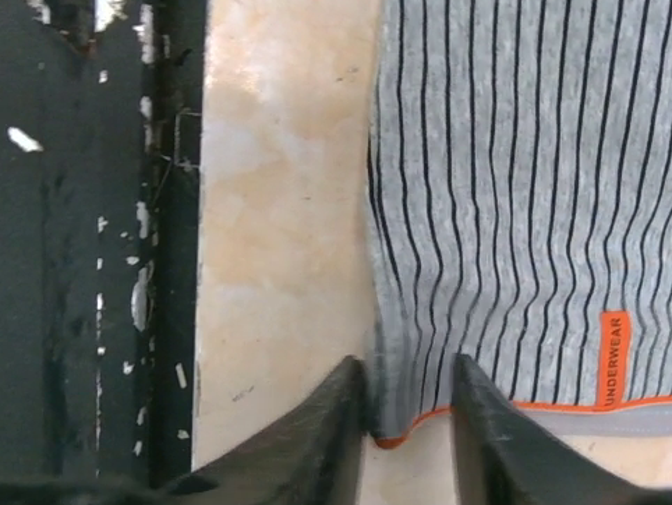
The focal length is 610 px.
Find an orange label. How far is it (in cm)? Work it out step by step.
Location: (614, 321)
Endpoints: (610, 407), (616, 311)
Apparent size = sqrt((616 - 610)^2 + (407 - 311)^2) = 96 px
Actual size: about 3.0 cm
Distance from the camera = focal length * actual size / apparent size = 610 * 3.0 / 96 = 19.1 cm
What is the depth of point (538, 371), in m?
0.173
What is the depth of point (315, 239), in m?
0.146
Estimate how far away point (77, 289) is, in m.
0.128
